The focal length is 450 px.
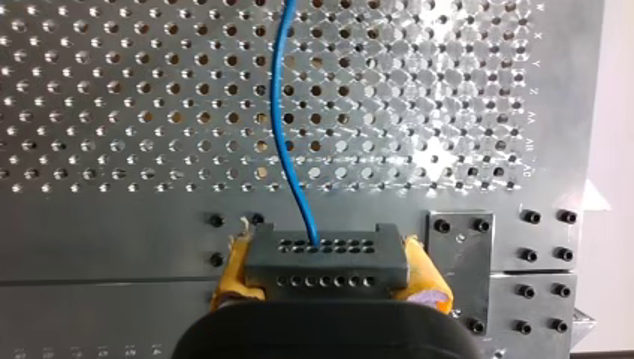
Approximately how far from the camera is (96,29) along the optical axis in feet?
1.01

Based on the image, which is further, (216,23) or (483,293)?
(483,293)

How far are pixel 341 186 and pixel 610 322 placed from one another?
29.1 centimetres

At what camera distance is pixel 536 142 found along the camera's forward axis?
344 millimetres

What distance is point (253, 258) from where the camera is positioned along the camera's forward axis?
0.11m

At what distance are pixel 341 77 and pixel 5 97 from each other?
233 millimetres

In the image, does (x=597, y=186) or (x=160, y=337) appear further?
(x=597, y=186)

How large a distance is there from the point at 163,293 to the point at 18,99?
0.17 meters

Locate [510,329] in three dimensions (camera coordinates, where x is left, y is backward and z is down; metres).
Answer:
(-0.155, -0.365, 0.111)

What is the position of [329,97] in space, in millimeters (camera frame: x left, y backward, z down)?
(-8, -326, -68)

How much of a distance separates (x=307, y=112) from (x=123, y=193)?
145mm

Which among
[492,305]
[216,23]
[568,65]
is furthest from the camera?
[492,305]

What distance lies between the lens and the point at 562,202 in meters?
0.35

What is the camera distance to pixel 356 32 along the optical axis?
0.32 m

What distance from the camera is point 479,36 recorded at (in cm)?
32.9

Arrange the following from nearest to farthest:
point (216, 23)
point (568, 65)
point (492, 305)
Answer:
point (216, 23)
point (568, 65)
point (492, 305)

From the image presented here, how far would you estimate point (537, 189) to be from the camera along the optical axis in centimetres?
34.9

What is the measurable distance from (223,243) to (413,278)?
0.24 meters

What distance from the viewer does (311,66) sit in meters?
0.32

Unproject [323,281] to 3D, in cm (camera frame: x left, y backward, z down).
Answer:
(-0.1, -11.3, 2.3)

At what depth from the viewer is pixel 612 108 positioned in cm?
37.2

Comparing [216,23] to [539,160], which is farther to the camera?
[539,160]

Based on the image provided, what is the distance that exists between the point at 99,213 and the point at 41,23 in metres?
0.13
